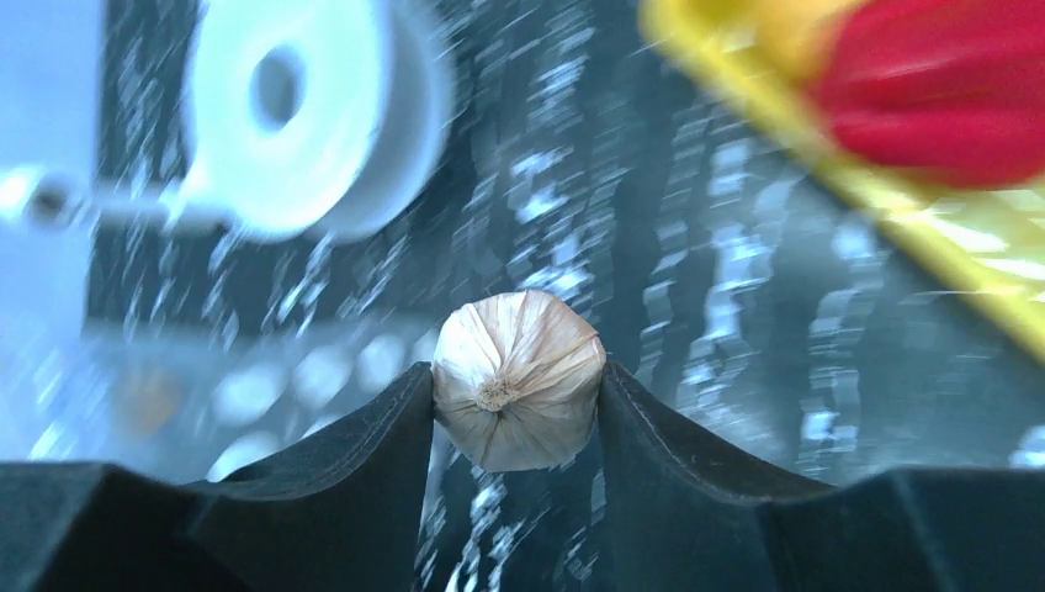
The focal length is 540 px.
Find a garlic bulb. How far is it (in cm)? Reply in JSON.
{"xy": [520, 354], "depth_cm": 13.5}
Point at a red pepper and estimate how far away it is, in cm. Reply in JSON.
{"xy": [931, 86], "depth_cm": 17.1}
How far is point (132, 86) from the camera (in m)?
0.566
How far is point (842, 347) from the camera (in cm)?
27.4
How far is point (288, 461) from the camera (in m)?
0.079
